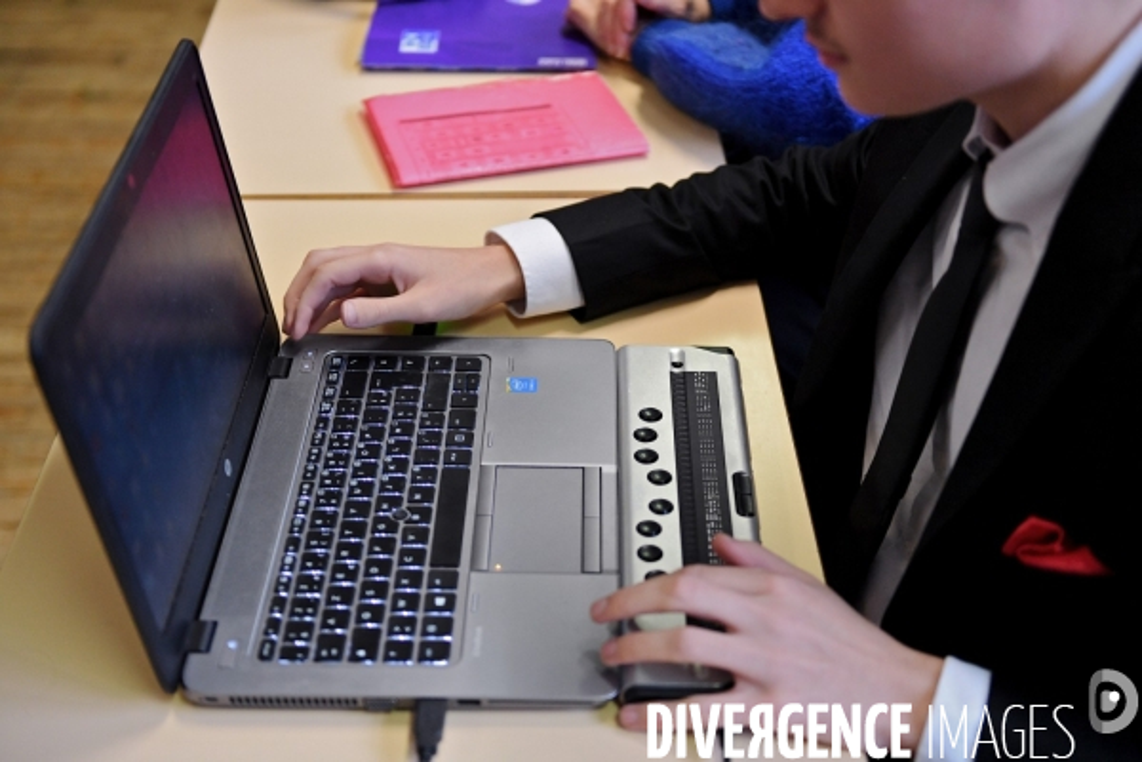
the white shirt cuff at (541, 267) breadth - 8 cm
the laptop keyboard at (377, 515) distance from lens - 122 cm
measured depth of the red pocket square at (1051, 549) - 120 cm
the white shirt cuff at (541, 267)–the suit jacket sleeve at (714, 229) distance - 16 cm
